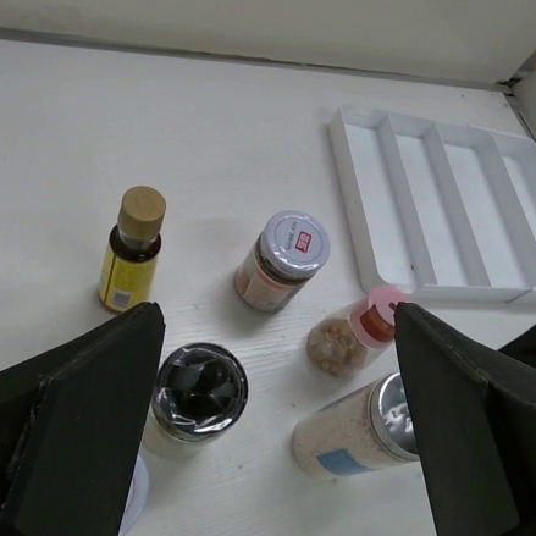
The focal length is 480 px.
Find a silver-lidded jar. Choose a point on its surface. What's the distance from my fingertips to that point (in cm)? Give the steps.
Where the fingertips would meet: pixel (277, 311), depth ≈ 14.9 cm
Silver-lidded jar: pixel (362, 432), depth ≈ 32.1 cm
Ahead = object depth - fingertip depth = 32.1 - 14.9 = 17.2 cm
Right of the fingertips ≈ 5.0 cm
Down from the fingertips ≈ 10.0 cm
Total distance = sqrt(ahead^2 + right^2 + down^2) = sqrt(17.2^2 + 5.0^2 + 10.0^2) = 20.5 cm
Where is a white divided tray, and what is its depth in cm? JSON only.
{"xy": [459, 216], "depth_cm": 63.0}
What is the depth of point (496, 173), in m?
0.707
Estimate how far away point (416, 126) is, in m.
0.680
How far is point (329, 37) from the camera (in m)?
0.674
